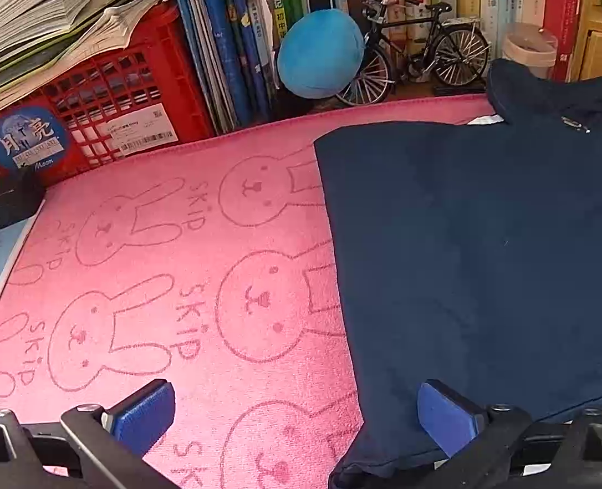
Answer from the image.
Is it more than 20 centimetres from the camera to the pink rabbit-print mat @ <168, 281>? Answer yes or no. Yes.
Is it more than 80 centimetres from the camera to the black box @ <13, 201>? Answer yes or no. No.
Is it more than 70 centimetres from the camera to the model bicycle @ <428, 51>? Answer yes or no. No.
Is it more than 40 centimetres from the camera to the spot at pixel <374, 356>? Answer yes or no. No.
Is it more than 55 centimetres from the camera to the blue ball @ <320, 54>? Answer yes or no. No.
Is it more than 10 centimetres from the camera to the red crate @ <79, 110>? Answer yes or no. Yes.
